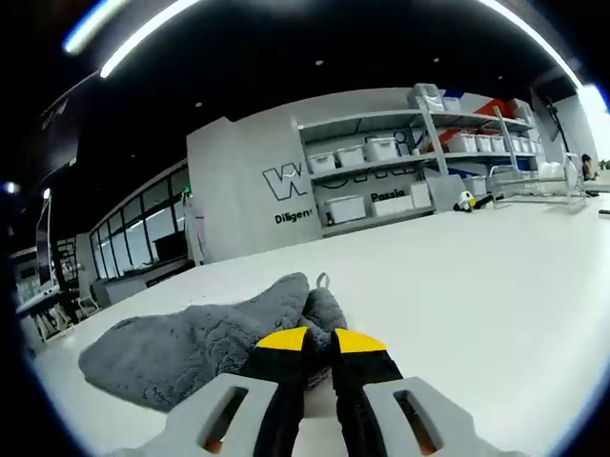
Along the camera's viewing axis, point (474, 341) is 11 centimetres out.
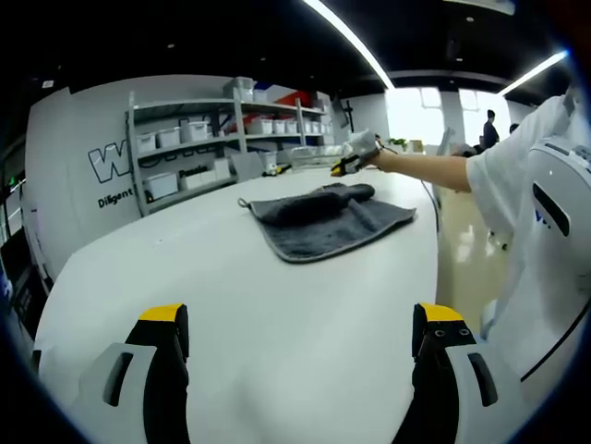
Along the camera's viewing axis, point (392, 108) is 459 centimetres out.
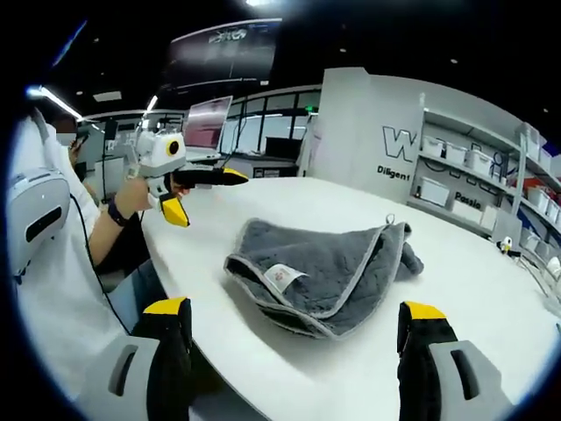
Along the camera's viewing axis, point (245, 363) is 13 centimetres out.
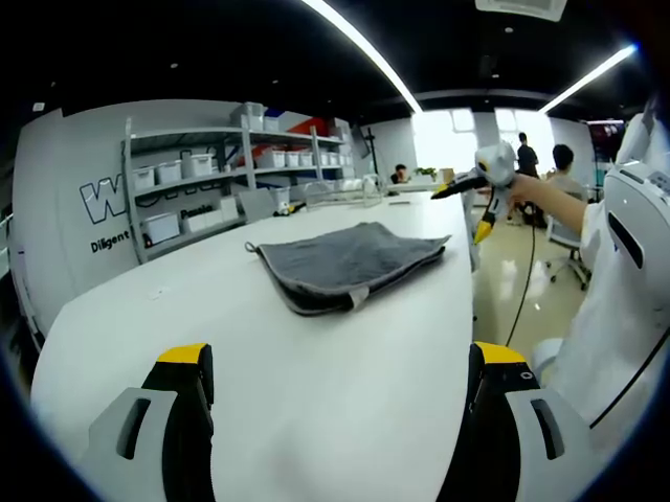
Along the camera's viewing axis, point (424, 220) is 71 centimetres out.
